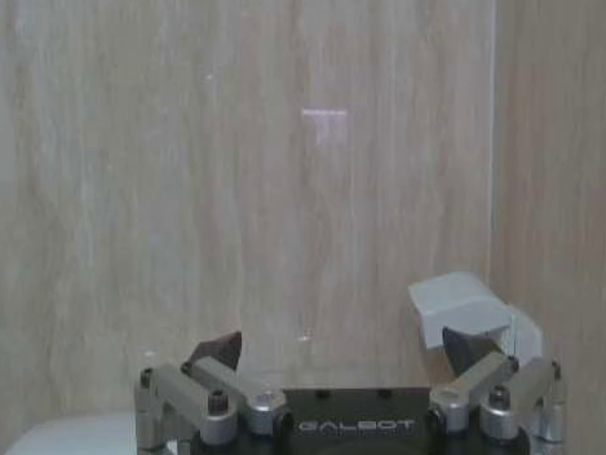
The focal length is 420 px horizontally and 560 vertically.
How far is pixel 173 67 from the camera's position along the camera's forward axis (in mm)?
581

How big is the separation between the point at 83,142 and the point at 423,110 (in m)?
0.476

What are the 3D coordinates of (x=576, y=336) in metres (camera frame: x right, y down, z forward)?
(0.296, 0.089, 0.427)

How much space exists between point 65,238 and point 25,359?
0.459 ft

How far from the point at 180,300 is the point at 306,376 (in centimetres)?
19.8

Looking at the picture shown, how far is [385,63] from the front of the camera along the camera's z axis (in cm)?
57.1

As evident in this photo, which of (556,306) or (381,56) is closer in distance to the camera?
(556,306)

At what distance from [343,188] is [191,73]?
0.795ft

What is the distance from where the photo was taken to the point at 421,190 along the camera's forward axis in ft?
1.883

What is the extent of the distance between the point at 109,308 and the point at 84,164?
0.508 ft

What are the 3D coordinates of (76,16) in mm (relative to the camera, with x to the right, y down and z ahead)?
(-308, -217, 576)

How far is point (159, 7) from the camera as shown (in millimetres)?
575

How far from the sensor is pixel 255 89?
58.0 cm

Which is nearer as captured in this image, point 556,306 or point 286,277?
point 556,306

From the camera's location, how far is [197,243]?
23.48 inches

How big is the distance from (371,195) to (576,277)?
26.1 cm

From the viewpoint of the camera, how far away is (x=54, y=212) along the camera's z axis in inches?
23.45

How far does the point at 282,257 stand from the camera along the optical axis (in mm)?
590

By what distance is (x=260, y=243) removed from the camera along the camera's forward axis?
0.591m

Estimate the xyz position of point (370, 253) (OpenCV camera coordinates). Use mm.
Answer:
(96, 27, 581)
